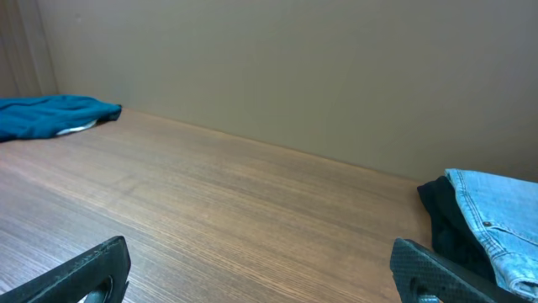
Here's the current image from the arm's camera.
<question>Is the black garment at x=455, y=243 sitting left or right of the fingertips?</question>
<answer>right</answer>
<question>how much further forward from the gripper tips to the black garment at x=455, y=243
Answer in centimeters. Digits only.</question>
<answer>20.9</answer>
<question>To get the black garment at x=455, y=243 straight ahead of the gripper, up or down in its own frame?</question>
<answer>down</answer>
